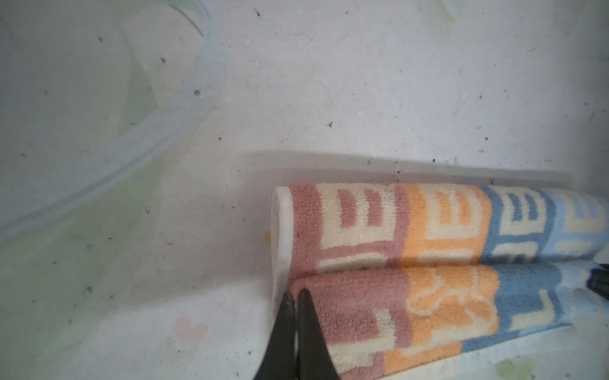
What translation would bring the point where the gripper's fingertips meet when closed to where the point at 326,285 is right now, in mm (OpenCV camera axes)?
(14, -6, 5)

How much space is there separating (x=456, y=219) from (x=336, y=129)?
3.33 inches

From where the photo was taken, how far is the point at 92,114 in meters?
0.095

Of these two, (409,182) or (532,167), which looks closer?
(409,182)

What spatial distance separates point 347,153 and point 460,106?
94 millimetres

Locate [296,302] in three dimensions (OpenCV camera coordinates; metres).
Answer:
(0.000, 0.045, 0.085)

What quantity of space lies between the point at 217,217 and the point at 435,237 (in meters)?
0.120

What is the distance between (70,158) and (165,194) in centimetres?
4.0

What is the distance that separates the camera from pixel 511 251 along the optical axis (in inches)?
5.48

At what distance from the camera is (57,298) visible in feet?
0.310

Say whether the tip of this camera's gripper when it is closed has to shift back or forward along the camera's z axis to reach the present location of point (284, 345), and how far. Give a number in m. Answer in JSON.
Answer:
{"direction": "back", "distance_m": 0.029}

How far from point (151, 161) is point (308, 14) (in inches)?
4.35

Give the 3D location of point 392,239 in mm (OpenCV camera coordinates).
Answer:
(50, 28, 112)

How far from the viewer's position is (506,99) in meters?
0.163

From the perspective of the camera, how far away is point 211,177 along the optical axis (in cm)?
10.9

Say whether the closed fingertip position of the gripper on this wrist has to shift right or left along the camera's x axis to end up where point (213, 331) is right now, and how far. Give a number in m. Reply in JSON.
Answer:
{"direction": "left", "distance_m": 0.043}

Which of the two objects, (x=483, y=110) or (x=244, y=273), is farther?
(x=483, y=110)

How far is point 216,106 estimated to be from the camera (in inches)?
4.28

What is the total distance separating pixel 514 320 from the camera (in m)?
0.130

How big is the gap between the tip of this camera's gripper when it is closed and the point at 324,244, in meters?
0.028

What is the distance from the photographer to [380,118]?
0.134 m

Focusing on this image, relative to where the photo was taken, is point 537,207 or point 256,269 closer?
point 256,269

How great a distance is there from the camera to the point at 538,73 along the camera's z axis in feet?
0.561

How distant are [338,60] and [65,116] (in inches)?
5.31

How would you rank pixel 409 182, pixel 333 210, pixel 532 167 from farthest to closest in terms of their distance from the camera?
pixel 532 167 → pixel 409 182 → pixel 333 210

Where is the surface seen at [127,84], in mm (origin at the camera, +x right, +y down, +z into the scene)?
(-78, -42, 98)

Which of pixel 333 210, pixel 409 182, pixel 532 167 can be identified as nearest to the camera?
pixel 333 210
